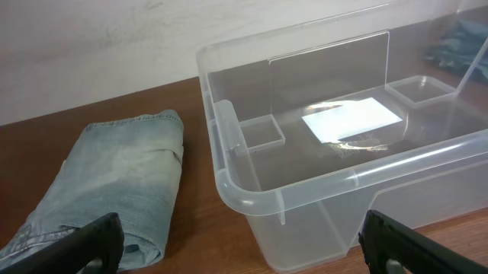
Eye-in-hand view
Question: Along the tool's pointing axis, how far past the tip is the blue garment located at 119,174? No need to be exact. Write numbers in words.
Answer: seven inches

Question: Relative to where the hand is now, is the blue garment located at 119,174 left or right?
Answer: left

